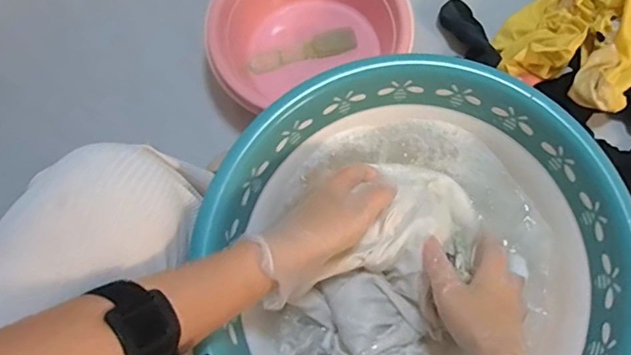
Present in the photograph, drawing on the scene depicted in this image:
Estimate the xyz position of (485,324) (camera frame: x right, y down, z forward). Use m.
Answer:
(0.133, 0.112, 0.390)

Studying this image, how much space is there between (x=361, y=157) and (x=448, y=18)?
0.463 metres

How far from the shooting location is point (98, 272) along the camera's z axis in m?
0.348

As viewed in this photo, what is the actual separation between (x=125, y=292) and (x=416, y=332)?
26.4 centimetres

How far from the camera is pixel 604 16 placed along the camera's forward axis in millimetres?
781

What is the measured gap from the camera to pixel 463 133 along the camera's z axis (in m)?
0.517

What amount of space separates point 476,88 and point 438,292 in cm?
19.2

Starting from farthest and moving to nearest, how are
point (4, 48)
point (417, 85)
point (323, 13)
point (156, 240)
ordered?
point (4, 48)
point (323, 13)
point (417, 85)
point (156, 240)

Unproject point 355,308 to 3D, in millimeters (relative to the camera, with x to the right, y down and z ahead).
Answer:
(39, 116, 465)

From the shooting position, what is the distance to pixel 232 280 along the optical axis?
1.165 feet

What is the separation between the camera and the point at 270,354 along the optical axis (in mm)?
481

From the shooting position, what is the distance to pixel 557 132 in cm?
44.3

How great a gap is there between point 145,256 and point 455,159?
303 mm

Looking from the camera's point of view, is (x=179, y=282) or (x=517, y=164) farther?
(x=517, y=164)

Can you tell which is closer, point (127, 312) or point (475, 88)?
point (127, 312)

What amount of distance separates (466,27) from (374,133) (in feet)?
1.354

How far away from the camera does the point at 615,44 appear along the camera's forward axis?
77.4 cm

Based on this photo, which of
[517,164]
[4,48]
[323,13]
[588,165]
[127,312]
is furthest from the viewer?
[4,48]

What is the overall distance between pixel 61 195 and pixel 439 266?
28.8 cm

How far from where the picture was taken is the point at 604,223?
0.428m

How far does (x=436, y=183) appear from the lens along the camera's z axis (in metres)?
0.501

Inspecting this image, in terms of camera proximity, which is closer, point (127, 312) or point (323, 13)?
point (127, 312)

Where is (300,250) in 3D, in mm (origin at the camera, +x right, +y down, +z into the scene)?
(-9, 53, 386)
